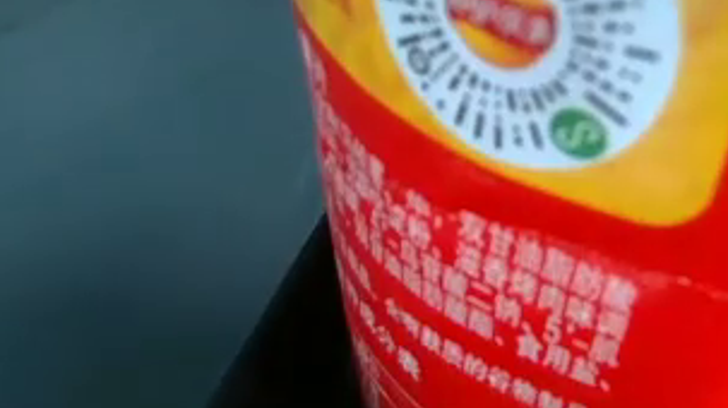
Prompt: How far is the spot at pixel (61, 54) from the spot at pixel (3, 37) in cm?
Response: 1.7

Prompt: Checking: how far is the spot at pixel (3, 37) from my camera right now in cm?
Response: 26.7

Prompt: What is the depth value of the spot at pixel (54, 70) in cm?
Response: 26.5

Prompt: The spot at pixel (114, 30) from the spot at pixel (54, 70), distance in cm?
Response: 2.3

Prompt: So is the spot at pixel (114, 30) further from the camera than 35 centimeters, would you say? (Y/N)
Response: N

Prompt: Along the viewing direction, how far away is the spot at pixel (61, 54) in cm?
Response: 26.8

